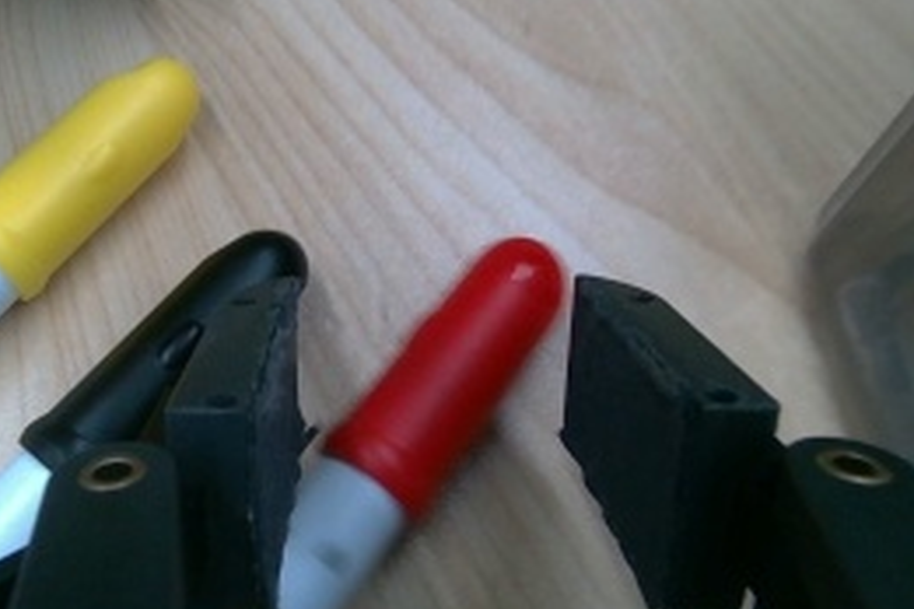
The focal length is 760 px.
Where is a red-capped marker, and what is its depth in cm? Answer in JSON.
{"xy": [411, 432], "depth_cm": 10.4}
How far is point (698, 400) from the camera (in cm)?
6.8
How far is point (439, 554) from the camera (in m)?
0.108
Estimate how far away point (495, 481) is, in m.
0.114
